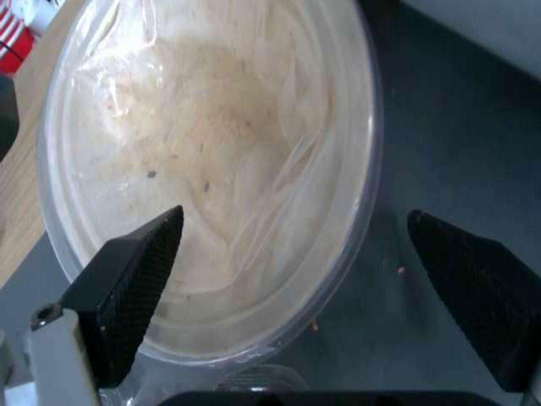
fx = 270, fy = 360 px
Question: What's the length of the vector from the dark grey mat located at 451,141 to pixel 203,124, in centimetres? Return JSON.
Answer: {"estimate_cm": 14.9}

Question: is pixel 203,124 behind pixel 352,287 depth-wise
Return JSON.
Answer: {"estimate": true}

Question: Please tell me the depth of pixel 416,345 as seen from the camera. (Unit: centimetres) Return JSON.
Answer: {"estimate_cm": 12.4}

